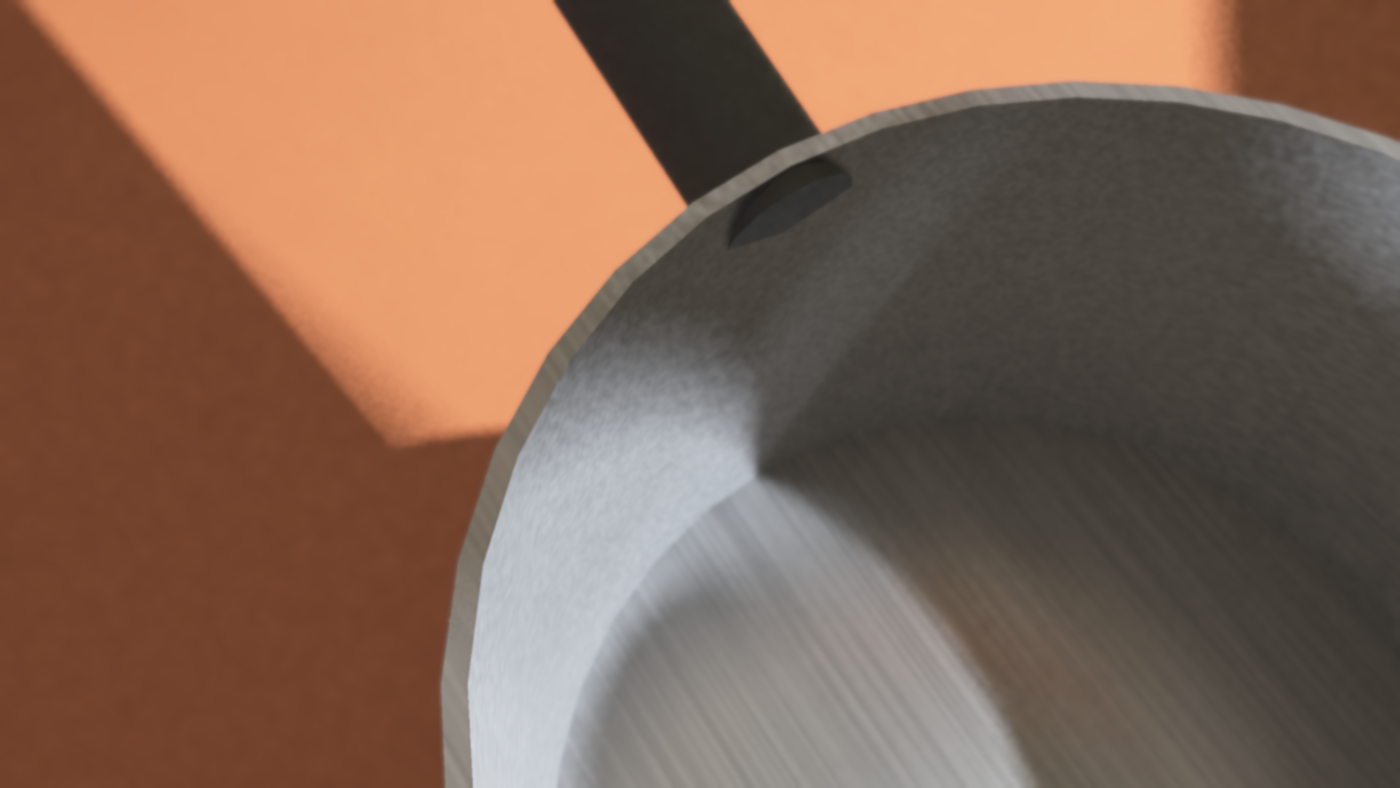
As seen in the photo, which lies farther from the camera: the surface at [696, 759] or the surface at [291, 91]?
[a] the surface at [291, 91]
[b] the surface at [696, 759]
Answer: a
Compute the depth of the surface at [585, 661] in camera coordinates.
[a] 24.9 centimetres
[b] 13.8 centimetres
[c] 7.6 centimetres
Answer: a
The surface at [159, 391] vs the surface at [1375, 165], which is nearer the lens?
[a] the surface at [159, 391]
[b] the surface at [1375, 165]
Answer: b
